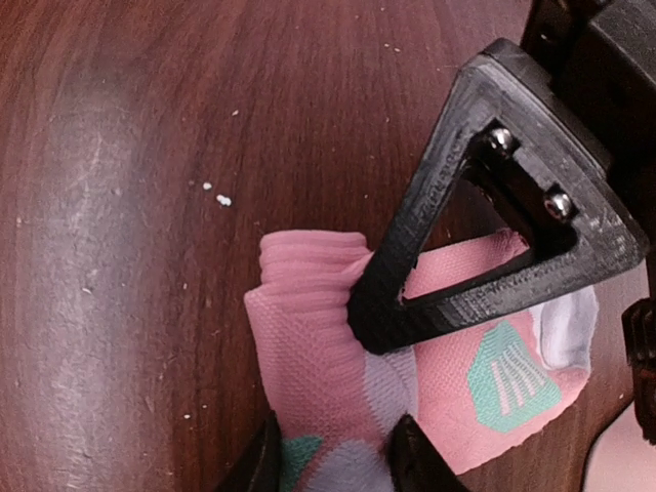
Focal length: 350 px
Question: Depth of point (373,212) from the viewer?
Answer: About 0.126 metres

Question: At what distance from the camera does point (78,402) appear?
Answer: About 0.077 metres

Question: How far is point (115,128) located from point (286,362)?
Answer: About 0.092 metres

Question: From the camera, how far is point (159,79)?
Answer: About 0.103 metres

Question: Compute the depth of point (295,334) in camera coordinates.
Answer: About 0.092 metres

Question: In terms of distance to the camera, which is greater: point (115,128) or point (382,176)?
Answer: Point (382,176)

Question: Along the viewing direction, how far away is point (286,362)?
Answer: About 0.090 metres

